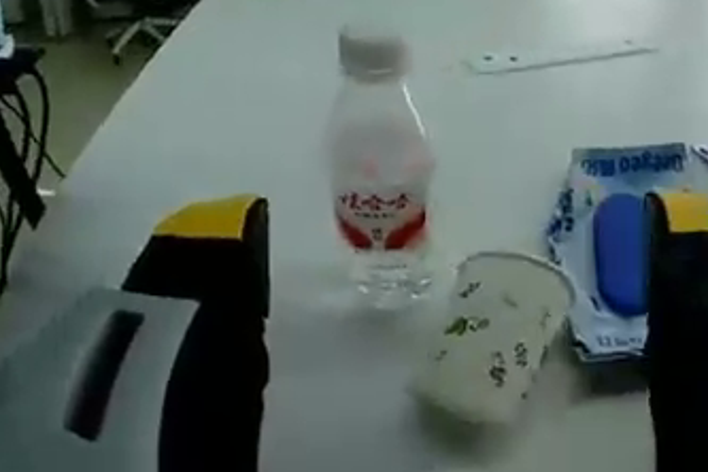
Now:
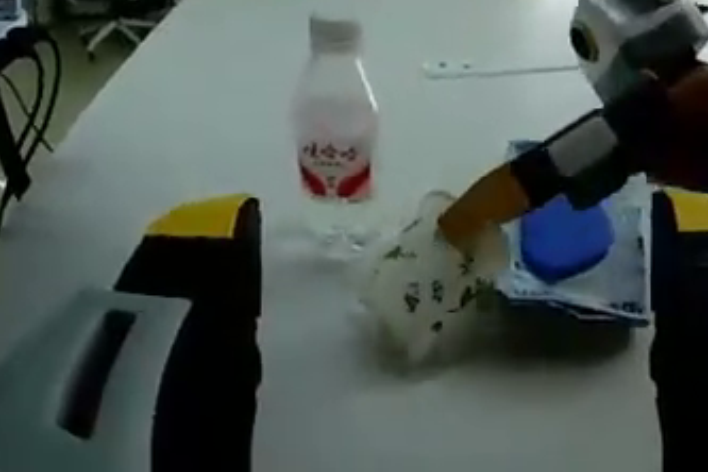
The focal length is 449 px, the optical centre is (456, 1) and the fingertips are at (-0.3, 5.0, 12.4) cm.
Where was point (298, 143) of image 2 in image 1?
[334, 191]
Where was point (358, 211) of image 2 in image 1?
[410, 257]
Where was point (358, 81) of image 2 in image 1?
[404, 109]
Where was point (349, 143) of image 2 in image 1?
[398, 190]
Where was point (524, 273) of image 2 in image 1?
[603, 313]
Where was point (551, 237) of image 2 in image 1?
[628, 265]
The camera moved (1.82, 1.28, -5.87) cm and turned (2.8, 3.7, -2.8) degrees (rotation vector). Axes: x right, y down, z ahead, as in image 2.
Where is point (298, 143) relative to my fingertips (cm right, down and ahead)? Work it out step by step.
In image 1: (334, 191)
Lens distortion: large, but it has little effect on this depth
With the camera's turn undone = (334, 191) rotated by (-2.8, -3.7, 2.8) degrees = (289, 215)
Disparity in y = 215 − 143 = 72 px
Pixels from centre = 215 − 1 = 214 px
Depth = (focal length × move down − pixels from centre × move ahead) / disparity = (449 × 1.28 − 214 × (-5.87)) / 72 = (574.72 − (-1256.18)) / 72 = 1830.9 / 72 = 25.4 cm
Right of the camera ≈ -9.7 cm
Down from the camera ≈ 8.7 cm
Offset = (right, down, depth) − fingertips = (-9.7, 8.7, 25.4) − (-0.3, 5.0, 12.4) = (-9.4, 3.7, 13.0) cm
Would the fingertips close on that exact spot? no
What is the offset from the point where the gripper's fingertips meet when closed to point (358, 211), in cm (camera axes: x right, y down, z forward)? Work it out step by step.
In image 1: (410, 257)
Lens distortion: too large to triangulate
Depth ≈ 26.0 cm
Right of the camera ≈ -6.3 cm
Down from the camera ≈ 13.4 cm
Offset = (right, down, depth) − fingertips = (-6.3, 13.4, 26.0) − (-0.3, 5.0, 12.4) = (-6.0, 8.4, 13.6) cm
Would the fingertips close on that exact spot? no
